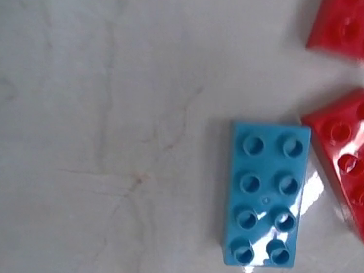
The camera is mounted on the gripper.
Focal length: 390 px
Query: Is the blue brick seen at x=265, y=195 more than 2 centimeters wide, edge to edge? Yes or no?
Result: Yes
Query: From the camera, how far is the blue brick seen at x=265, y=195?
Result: About 16.5 centimeters
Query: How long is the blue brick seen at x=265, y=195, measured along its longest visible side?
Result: About 6.3 centimeters
